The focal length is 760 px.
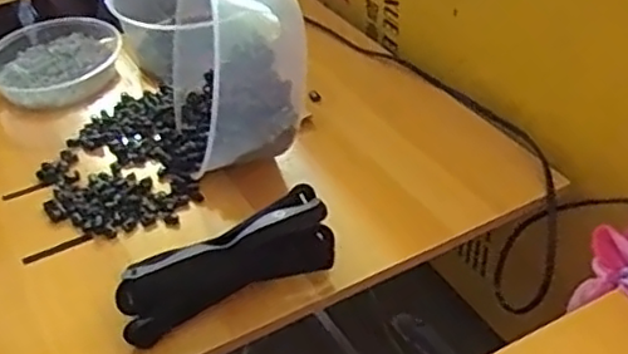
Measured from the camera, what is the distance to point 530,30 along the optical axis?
1091 mm

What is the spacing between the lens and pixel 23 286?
0.764 meters

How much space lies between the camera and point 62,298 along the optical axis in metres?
0.775

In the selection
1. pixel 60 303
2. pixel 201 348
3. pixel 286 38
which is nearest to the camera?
pixel 201 348

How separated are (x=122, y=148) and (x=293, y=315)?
1.103 feet

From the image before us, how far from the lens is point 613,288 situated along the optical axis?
0.655 metres

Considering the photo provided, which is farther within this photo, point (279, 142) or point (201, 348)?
point (279, 142)

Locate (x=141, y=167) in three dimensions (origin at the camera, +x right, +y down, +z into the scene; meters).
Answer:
(-0.201, -0.011, 0.870)

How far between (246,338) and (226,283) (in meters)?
0.053

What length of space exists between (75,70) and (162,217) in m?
0.311

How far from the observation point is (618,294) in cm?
63.0

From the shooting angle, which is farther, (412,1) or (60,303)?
(412,1)

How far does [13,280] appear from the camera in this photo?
2.515ft

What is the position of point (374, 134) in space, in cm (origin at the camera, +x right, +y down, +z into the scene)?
(8.8, -6.1, 112.1)

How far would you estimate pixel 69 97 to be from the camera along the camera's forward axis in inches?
38.49

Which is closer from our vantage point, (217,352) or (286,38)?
(217,352)

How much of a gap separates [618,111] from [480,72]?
0.665 ft

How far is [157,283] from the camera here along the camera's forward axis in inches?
26.88

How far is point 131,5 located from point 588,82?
2.228ft

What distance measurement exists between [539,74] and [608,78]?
3.66 inches

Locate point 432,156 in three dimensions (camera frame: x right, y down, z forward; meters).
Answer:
(0.168, -0.029, 1.107)

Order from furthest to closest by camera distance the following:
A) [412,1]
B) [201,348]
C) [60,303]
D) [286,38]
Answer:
[412,1] → [286,38] → [60,303] → [201,348]

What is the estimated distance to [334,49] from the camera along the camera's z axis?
1110 mm
